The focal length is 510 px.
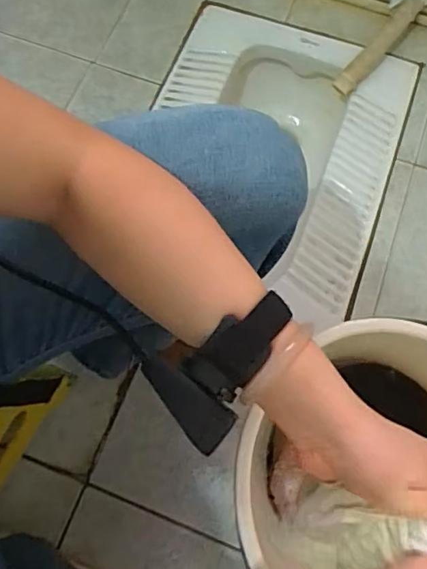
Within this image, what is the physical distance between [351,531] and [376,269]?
0.495 meters

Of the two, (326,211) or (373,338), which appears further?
(326,211)

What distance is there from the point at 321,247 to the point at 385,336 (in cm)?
26.3

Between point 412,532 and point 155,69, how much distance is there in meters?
0.789

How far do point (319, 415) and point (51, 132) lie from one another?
0.226 meters

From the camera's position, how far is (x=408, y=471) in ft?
1.003

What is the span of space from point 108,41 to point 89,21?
0.062 m

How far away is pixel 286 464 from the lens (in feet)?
2.162

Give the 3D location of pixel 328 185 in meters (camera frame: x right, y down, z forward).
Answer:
(0.191, -0.167, 0.794)

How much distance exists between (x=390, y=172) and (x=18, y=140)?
2.181 ft

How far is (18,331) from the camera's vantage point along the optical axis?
0.458 meters

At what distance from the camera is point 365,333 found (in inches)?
21.51

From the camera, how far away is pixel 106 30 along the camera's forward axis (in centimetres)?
87.8

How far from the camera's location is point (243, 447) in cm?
54.4

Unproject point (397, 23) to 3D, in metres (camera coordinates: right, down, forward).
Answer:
(0.313, -0.444, 0.758)

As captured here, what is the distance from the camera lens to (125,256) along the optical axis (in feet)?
1.036

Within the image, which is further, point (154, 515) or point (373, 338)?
point (154, 515)

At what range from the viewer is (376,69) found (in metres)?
0.811

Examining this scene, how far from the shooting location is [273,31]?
869 millimetres

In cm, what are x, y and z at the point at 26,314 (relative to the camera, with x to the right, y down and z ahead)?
(-15.0, 1.6, 44.9)
